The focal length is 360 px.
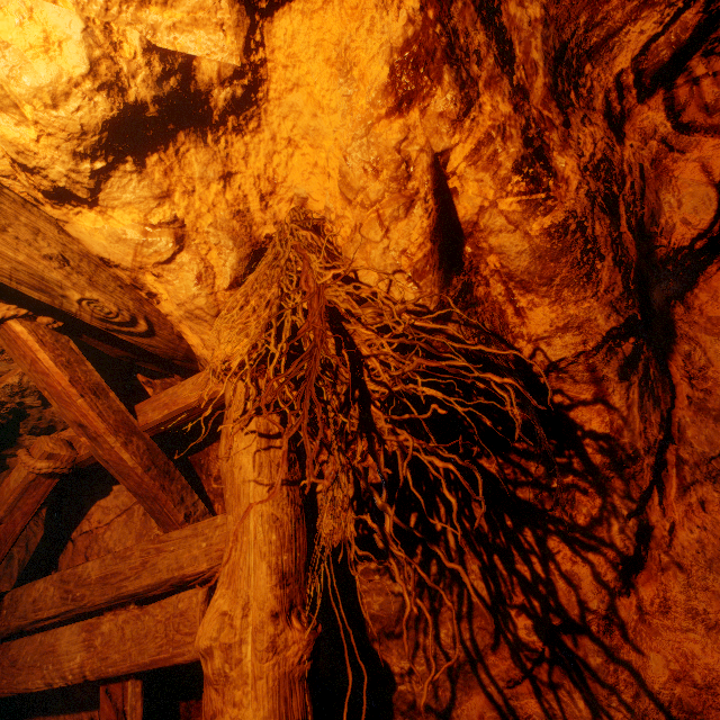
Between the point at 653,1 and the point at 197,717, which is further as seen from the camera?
the point at 197,717

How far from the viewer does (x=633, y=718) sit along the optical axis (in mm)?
1067

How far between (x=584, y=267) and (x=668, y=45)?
2.58ft

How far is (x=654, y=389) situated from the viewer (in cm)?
121

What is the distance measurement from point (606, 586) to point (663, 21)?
5.94ft

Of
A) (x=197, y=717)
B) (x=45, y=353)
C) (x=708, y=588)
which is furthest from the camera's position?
(x=197, y=717)

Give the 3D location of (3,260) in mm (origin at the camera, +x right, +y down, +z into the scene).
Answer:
(-1206, -337, 1220)

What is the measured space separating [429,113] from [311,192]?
0.56 m

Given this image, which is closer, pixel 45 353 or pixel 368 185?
pixel 368 185

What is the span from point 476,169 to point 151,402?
1904mm

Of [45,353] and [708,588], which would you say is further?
[45,353]

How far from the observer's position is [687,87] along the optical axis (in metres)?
1.21

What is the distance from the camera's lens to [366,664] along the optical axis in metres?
1.46

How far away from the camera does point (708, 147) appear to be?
125 centimetres

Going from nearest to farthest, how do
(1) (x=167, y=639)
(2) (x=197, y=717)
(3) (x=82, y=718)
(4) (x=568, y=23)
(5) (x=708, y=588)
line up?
1. (5) (x=708, y=588)
2. (4) (x=568, y=23)
3. (1) (x=167, y=639)
4. (2) (x=197, y=717)
5. (3) (x=82, y=718)

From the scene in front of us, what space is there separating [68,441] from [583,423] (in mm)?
2649

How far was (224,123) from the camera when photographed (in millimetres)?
1309

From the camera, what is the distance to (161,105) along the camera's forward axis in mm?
1200

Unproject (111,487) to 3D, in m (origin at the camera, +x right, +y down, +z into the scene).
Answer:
(-1.72, 0.88, 2.49)

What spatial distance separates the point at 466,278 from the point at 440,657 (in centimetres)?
146

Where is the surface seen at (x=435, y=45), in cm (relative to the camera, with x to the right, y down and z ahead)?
(23, -93, 107)

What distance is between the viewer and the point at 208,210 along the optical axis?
4.62 ft

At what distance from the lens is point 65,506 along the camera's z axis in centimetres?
244
